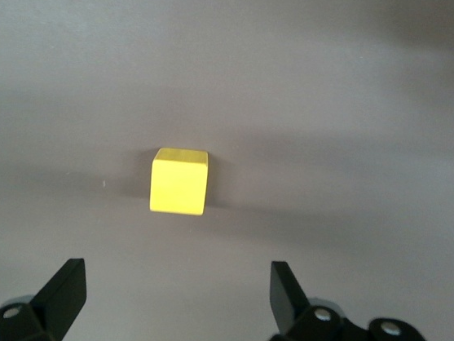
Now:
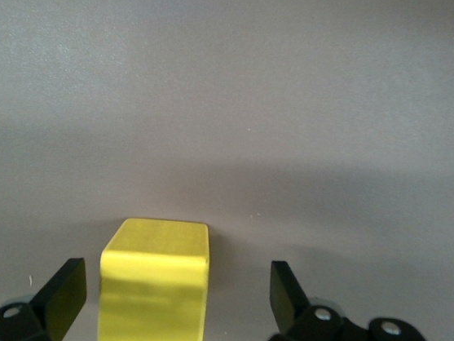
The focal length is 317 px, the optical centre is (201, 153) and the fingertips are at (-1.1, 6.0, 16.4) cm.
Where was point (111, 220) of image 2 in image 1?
[150, 149]
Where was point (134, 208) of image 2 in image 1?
[165, 142]
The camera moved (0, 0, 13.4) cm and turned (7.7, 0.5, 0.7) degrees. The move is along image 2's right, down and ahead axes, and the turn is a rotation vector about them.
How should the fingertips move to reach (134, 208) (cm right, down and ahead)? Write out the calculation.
Match in image 1: (165, 142)
Lens distortion: small
Without the rotation = (165, 142) rotated by (-7.7, -0.5, -0.7) degrees = (162, 185)
Disparity in x = 162 - 134 = 28 px
Pixels from centre = 162 - 201 = -39 px
Depth = (focal length · move right - pixels from centre · move ahead) / disparity = (317 · 0 - (-39) · 13.4) / 28 = (0 - (-522.6)) / 28 = 522.6 / 28 = 18.7 cm
Right of the camera = (x - centre x) · depth / focal length = (134 - 201) · 18.7 / 317 = -4.0 cm
Down from the camera = (y - centre y) · depth / focal length = (208 - 153) · 18.7 / 317 = 3.2 cm
Offset = (right, down, depth) - fingertips = (-4.0, 3.2, 18.7) - (-1.1, 6.0, 16.4) = (-2.9, -2.8, 2.3) cm
Would closing now pinch that exact spot? no
